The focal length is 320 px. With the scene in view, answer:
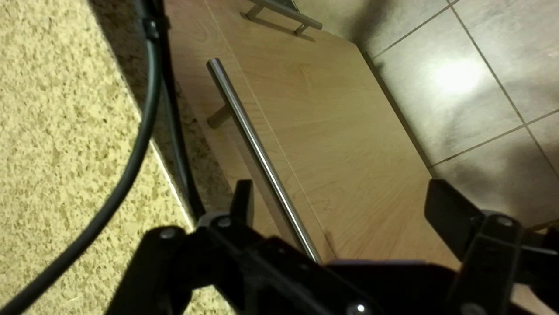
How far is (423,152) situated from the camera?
0.883 metres

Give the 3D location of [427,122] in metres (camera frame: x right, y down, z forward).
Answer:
(0.395, -0.097, 0.869)

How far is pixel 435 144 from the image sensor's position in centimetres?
86.5

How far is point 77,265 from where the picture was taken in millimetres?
232

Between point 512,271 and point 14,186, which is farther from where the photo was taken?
point 14,186

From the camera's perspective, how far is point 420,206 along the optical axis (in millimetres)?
580

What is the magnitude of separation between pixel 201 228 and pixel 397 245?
365 mm

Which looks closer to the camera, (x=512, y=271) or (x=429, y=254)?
(x=512, y=271)

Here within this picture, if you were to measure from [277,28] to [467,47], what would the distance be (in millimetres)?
574

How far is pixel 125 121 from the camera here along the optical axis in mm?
178

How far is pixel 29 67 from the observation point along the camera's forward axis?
224mm

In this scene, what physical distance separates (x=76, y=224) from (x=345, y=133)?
1.184 ft

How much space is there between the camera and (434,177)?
0.877 m

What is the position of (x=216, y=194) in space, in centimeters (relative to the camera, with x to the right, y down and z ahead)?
(-3.8, 2.1, 18.5)

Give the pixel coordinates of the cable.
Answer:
(153, 83)

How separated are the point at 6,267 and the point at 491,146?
0.938m

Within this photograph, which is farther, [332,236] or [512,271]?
[332,236]

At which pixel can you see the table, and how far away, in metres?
[65,166], 0.220 metres

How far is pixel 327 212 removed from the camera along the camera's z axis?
0.333 meters
